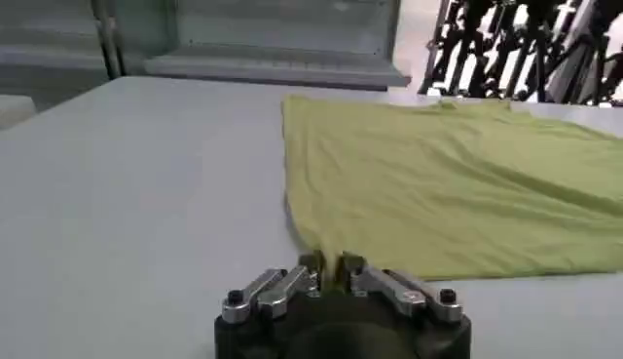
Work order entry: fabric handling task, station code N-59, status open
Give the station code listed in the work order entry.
N-59
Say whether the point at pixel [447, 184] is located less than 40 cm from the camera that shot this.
yes
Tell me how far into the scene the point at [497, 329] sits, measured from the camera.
The depth is 19.4 cm.
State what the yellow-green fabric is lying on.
It is on the table
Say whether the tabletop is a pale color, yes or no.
Yes, it is pale
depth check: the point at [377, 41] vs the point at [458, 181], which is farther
The point at [377, 41] is the farther one.
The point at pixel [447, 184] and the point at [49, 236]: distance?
~35.3 cm
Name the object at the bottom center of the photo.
A robot gripper
